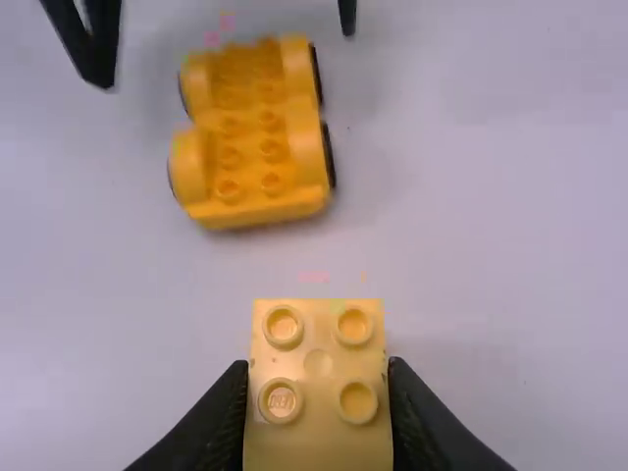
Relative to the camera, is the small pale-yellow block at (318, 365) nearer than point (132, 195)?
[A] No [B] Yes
B
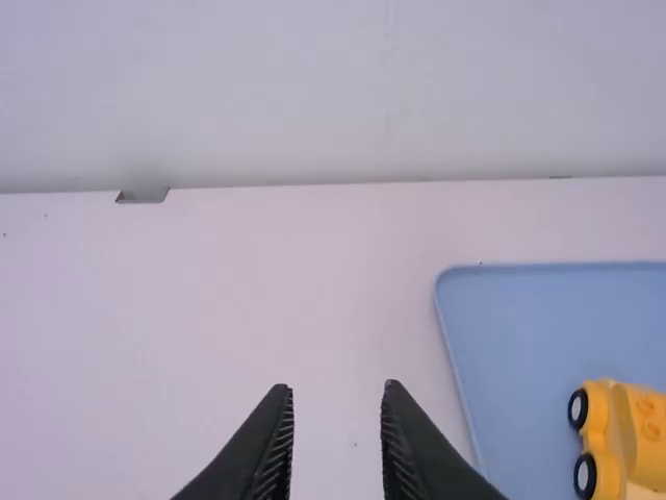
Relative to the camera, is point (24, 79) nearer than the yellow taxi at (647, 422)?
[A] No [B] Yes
A
